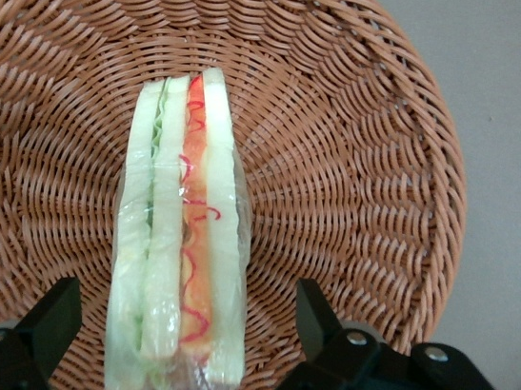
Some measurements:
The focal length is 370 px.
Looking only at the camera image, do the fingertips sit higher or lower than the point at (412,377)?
The fingertips are higher in the camera image.
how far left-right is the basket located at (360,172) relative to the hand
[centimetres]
Something like 9.9 centimetres to the right.
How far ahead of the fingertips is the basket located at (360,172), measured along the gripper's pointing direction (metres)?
I'd say 0.069 metres.
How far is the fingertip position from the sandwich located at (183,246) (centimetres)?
3.4 centimetres in a straight line.
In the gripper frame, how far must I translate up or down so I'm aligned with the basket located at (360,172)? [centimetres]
It's 3.8 centimetres up.
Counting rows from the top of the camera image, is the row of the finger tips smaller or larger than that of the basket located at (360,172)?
The row number is larger for the finger tips.
